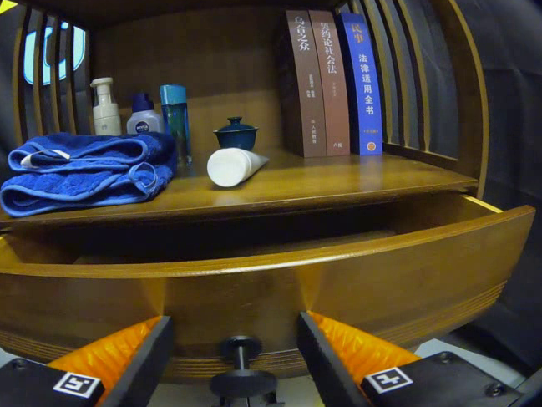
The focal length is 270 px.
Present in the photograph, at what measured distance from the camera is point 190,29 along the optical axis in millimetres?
428

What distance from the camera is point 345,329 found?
0.118 meters

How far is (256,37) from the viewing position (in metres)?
0.456

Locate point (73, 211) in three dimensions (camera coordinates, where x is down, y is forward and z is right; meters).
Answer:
(0.007, 0.203, -0.179)

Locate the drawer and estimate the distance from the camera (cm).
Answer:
[235, 292], 13.2 cm

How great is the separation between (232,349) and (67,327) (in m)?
0.113

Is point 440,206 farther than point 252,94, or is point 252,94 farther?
point 252,94

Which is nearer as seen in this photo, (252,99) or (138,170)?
(138,170)

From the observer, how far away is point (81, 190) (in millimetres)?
199

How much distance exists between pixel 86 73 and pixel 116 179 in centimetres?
39.8

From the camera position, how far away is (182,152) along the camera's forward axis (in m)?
0.393

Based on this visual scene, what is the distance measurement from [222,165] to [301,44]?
26.0 centimetres

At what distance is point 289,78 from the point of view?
394mm

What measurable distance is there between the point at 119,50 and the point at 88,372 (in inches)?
24.07

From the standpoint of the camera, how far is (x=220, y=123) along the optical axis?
509 mm

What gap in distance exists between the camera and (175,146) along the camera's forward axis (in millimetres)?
366

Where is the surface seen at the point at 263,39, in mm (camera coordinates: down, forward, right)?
(-379, 460, -1)

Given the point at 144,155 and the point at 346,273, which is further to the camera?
the point at 144,155
